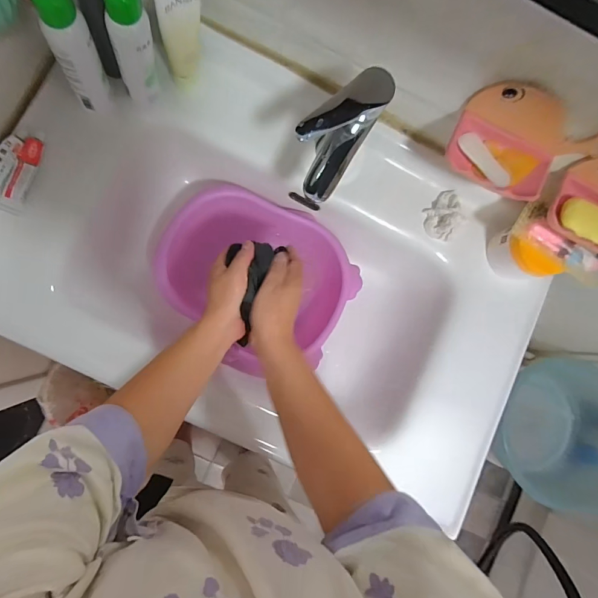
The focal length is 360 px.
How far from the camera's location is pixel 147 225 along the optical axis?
55.7 cm

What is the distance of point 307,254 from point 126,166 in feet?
1.01

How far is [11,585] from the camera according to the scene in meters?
0.18

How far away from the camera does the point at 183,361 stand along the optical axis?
0.36m

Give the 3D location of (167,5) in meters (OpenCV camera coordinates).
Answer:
(-0.142, -0.313, 0.374)

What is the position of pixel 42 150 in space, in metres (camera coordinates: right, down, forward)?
(-0.335, -0.193, 0.433)

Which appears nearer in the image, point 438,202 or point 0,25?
point 0,25

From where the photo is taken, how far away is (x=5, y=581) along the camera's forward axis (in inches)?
7.10

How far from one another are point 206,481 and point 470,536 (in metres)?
0.96

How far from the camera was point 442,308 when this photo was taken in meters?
0.59

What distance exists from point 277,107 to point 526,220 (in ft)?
1.20

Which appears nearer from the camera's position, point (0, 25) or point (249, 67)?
point (0, 25)

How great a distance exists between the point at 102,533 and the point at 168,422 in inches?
4.02

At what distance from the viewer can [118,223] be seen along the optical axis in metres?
0.53

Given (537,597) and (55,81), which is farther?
(537,597)

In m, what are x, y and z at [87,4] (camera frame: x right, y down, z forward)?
(-0.224, -0.309, 0.357)

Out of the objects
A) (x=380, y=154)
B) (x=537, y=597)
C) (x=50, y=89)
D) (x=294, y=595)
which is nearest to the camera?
(x=294, y=595)

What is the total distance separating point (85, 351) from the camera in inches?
18.03

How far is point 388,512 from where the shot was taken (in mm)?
315

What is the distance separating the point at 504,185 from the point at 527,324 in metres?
0.22

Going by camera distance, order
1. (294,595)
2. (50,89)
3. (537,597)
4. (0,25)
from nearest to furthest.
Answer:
(294,595) → (0,25) → (50,89) → (537,597)

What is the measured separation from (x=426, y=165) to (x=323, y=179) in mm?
212

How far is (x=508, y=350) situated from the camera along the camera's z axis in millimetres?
578
